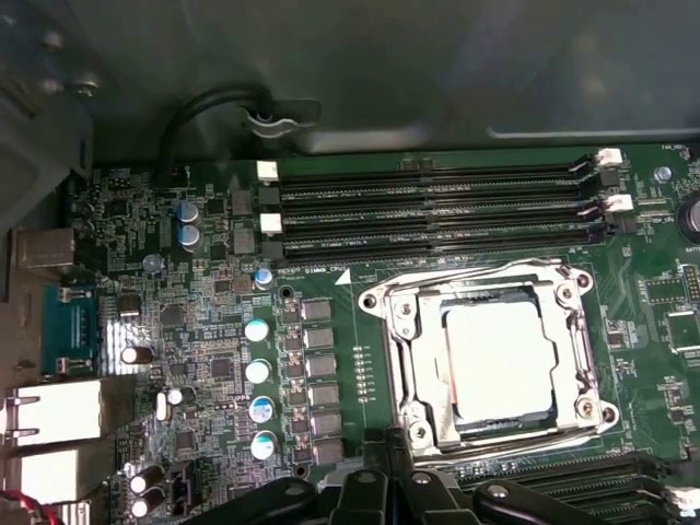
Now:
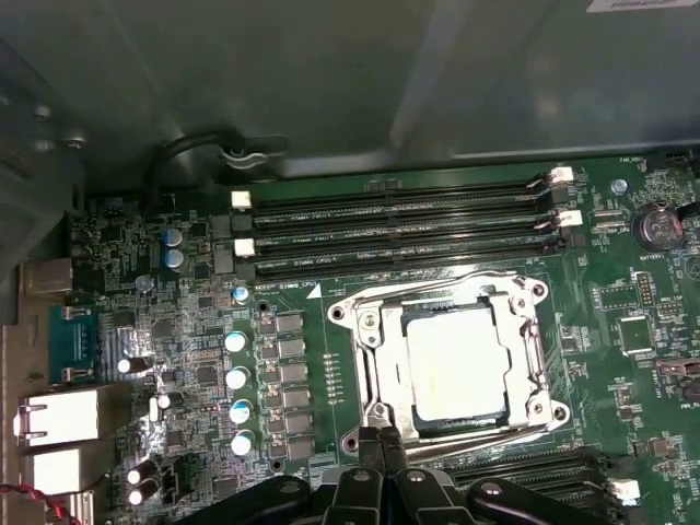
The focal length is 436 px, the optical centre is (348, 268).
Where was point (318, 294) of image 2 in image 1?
[348, 280]
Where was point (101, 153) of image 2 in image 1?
[113, 108]
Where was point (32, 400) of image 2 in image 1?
[22, 392]
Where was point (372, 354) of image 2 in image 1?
[408, 347]
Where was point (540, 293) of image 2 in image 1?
[585, 284]
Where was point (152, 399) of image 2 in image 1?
[160, 395]
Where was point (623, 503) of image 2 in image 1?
[683, 514]
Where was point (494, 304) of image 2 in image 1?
[539, 294]
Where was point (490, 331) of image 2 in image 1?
[535, 324]
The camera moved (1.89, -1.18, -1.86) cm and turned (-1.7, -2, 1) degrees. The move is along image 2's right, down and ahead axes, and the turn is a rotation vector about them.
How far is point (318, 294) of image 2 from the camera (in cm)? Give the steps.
Match in image 1: (348, 280)
Lens distortion: small
With the camera's turn undone = (348, 280) rotated by (1.7, 2, -1) degrees = (363, 267)
Parallax in x = 363 - 318 = 45 px
Pixels from centre = 363 - 348 = 15 px
Depth = (focal length · move right - pixels from centre · move ahead) / parallax = (436 · 1.89 - 15 · (-1.86)) / 45 = (824.04 - (-27.9)) / 45 = 851.94 / 45 = 18.9 cm
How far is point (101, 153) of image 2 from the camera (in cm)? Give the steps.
Match in image 1: (113, 108)
Lens distortion: small
With the camera's turn undone = (113, 108) rotated by (1.7, 2, -1) degrees = (127, 100)
Parallax in y = 100 - 153 = -53 px
Pixels from centre = 100 - 268 = -168 px
Depth = (focal length · move down - pixels from centre · move ahead) / parallax = (436 · (-1.18) - (-168) · (-1.86)) / (-53) = (-514.48 - 312.48) / (-53) = -826.96 / (-53) = 15.6 cm
